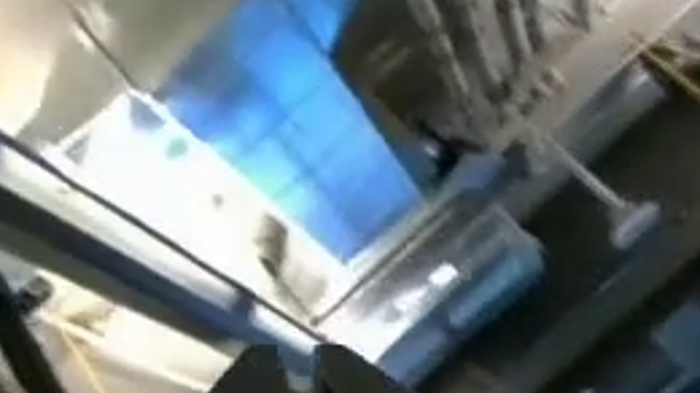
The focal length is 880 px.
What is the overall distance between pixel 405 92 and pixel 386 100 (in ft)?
0.25

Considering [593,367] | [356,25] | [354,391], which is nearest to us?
[354,391]

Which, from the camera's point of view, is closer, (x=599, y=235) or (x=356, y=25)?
(x=356, y=25)

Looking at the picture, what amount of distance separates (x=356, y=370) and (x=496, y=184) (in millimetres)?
3763

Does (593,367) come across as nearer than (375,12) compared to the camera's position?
No

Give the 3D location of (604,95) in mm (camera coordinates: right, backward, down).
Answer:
(1056, -3901, -420)

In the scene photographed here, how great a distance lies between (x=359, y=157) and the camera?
308.8 centimetres

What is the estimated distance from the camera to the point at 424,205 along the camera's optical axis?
361.9 cm

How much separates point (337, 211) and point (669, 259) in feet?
5.08

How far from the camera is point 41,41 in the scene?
2.15 meters

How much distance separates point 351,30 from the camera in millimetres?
2874

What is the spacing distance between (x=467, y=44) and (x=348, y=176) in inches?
25.17

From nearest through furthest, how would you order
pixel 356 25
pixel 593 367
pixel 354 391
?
1. pixel 354 391
2. pixel 356 25
3. pixel 593 367

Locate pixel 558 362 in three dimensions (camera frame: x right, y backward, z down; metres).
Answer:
(0.876, -3.851, 0.714)

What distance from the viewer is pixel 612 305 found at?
3872mm

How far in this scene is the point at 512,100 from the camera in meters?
3.57

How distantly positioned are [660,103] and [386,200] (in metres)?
1.54

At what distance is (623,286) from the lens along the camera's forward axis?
3.89 metres

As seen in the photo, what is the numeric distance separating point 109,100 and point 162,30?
0.24m

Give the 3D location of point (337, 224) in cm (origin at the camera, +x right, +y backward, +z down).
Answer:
(-5.6, -326.3, 10.7)

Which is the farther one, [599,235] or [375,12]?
[599,235]

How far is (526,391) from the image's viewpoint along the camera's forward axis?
384.5 centimetres

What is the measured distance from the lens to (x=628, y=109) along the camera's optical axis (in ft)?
13.42
